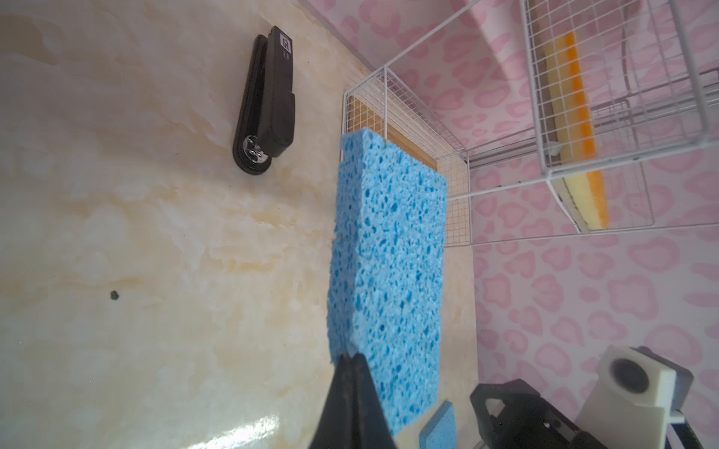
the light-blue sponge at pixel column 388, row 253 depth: 108 millimetres
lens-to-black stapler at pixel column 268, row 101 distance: 244 millimetres
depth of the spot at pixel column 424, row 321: 124 millimetres
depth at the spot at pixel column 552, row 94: 202 millimetres
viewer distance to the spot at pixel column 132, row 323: 195 millimetres
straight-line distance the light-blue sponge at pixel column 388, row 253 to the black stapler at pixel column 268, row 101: 206 millimetres
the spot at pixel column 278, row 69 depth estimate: 261 millimetres
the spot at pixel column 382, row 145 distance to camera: 108 millimetres
